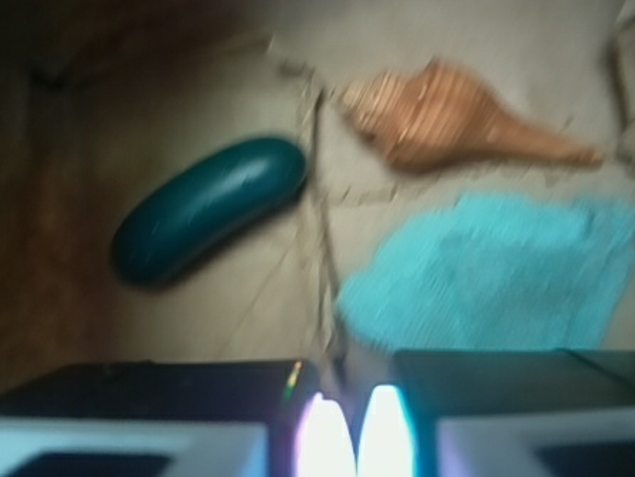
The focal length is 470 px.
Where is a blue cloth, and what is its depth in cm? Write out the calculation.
Pixel: (490, 274)
Edges: (360, 272), (630, 272)
Span in the image = 630 - 360 = 270 px
True span: about 8.5 cm
Depth = focal length * true span / span in the image = 470 * 8.5 / 270 = 14.8 cm
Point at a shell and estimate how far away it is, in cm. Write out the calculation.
Pixel: (433, 117)
Edges: (468, 72), (470, 159)
Span in the image = sqrt((470 - 468)^2 + (159 - 72)^2) = 87 px
True span: about 2.6 cm
Depth = focal length * true span / span in the image = 470 * 2.6 / 87 = 14.0 cm
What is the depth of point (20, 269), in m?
0.15
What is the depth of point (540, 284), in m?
0.15
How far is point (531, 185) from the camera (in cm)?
15.1
